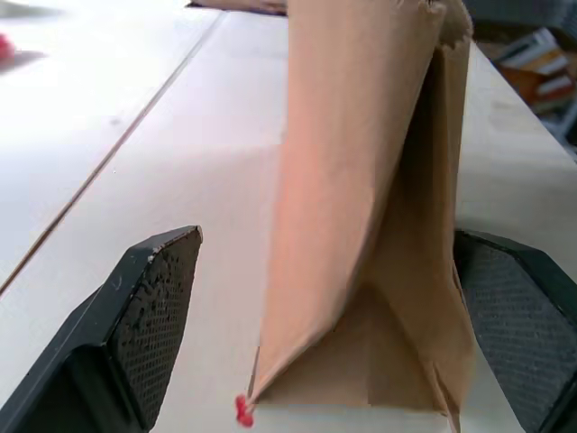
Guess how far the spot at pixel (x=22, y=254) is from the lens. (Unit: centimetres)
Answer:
It's about 18.6 centimetres away.
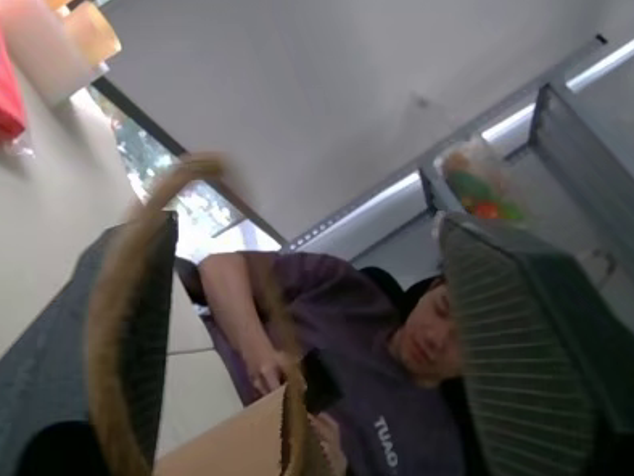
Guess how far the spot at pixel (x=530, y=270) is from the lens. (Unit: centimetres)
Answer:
It's about 7.9 centimetres away.
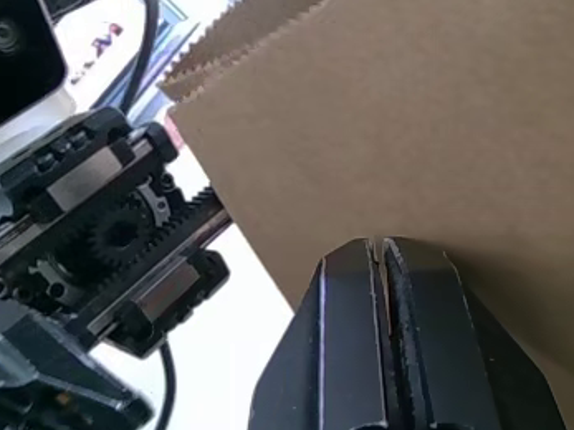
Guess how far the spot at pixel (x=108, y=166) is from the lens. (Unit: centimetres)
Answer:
It's about 15.9 centimetres away.
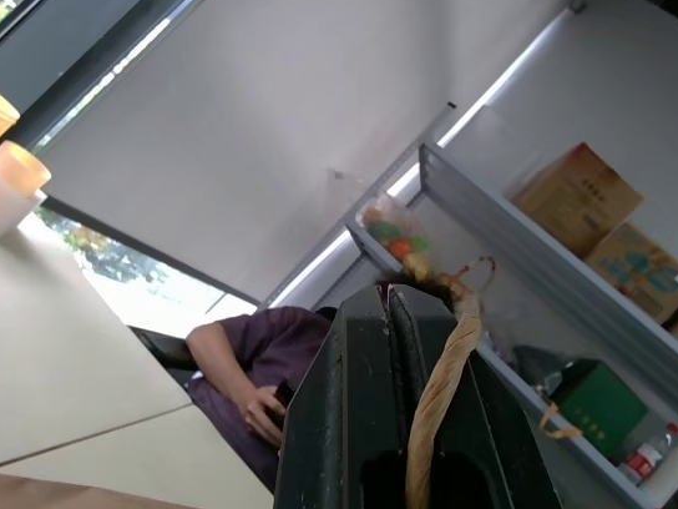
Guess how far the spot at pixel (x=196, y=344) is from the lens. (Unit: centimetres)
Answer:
It's about 107.6 centimetres away.
